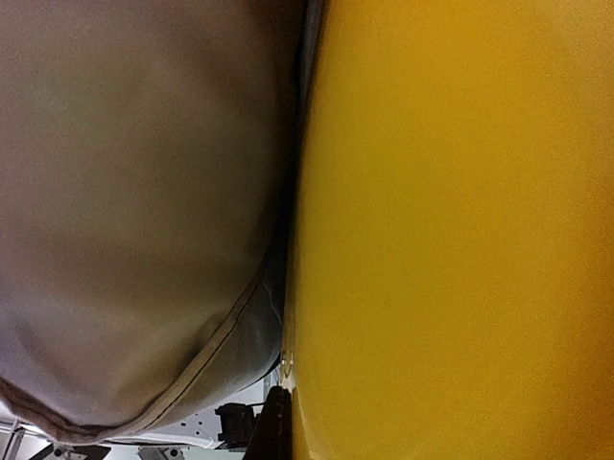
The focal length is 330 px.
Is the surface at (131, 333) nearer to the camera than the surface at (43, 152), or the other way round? surface at (43, 152)
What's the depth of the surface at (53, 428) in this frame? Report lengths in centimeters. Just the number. 10
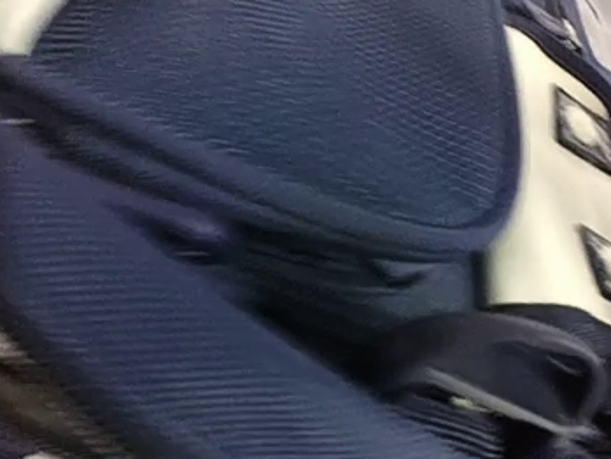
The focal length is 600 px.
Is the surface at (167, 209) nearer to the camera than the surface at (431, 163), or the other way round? surface at (167, 209)
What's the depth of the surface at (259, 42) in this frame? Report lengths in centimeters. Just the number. 12
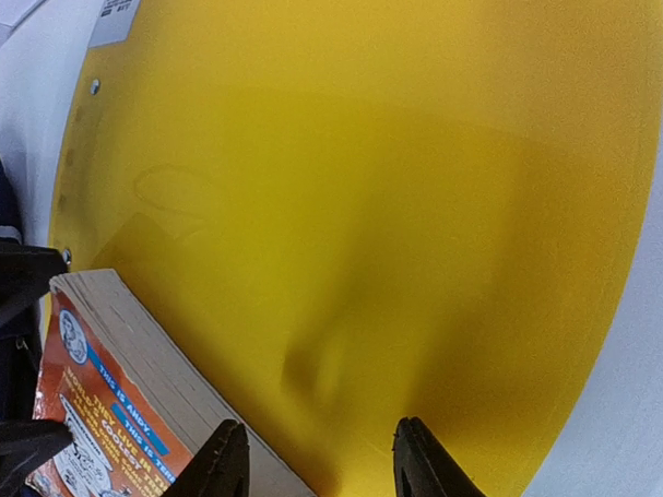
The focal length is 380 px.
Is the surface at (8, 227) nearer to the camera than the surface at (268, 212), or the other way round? surface at (268, 212)
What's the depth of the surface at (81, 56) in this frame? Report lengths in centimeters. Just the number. 19
